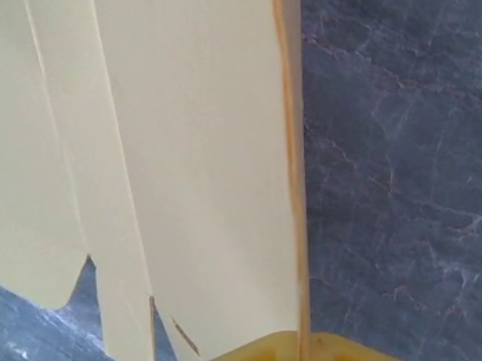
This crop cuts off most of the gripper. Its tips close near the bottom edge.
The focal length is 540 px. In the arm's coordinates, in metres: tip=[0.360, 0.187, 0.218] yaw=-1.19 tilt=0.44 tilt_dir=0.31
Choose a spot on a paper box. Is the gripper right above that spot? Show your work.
Paper box: at (166, 105)
Where the gripper would land: (298, 215)
Gap right in the picture ≈ -0.039 m
Gap up in the picture ≈ 0.049 m
Picture right, in the arm's axes = (cos(yaw), sin(yaw)) = (cos(-1.19), sin(-1.19)) = (0.372, -0.928)
Picture up, in the arm's axes = (-sin(yaw), cos(yaw)) = (0.928, 0.372)
Move = gap right * picture right + gap up * picture up = -0.039 * (0.372, -0.928) + 0.049 * (0.928, 0.372) = (0.031, 0.054) m
New position = tip + move = (0.360, 0.187) + (0.031, 0.054) = (0.391, 0.241) m
Length of the move = sqrt(0.031^2 + 0.054^2) = 0.062 m
Lined up (within 0.02 m)? 0.062 >= 0.02, so no
